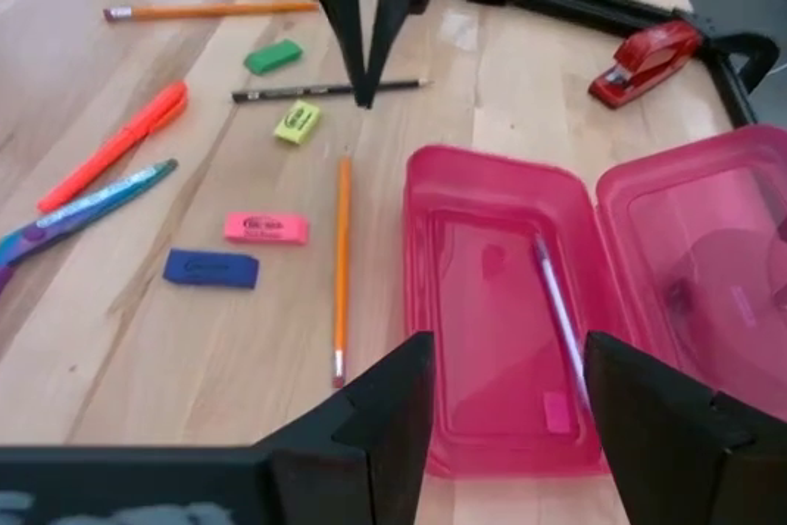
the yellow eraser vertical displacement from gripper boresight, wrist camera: Up by 3.5 cm.
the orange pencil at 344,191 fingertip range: 26.4 cm.
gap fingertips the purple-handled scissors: 29.7 cm.
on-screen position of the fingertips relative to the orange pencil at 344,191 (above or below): Below.
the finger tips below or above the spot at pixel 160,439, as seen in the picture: Above.
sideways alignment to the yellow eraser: Left by 13.7 cm.
